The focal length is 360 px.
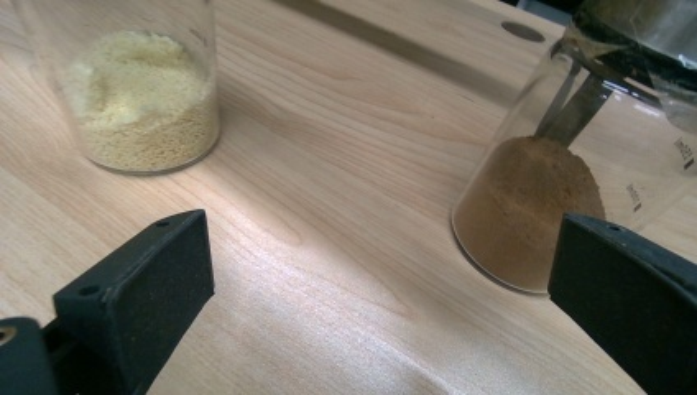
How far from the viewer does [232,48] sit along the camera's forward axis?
0.763ft

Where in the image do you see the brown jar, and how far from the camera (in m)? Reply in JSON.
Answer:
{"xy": [533, 204], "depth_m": 0.121}

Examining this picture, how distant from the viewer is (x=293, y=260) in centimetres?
13.3

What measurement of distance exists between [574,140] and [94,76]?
0.152m

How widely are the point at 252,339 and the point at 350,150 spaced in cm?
10.6

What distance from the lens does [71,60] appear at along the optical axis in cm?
11.2

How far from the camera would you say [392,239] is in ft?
0.492

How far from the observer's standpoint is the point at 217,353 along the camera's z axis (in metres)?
0.106

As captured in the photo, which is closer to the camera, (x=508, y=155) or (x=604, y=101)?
(x=604, y=101)

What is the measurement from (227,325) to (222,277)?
0.017m

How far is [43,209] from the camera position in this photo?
0.126 metres

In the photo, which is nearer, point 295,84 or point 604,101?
point 604,101

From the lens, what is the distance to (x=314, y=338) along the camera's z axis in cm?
11.5

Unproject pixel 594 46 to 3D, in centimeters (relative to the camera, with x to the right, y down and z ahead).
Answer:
(6.5, -4.0, 9.3)

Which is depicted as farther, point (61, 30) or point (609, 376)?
point (609, 376)

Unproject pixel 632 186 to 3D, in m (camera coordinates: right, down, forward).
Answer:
(0.083, -0.003, 0.103)

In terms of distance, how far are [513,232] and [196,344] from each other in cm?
11.3

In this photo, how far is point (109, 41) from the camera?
109 mm

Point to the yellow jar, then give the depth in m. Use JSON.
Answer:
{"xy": [143, 91], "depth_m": 0.123}
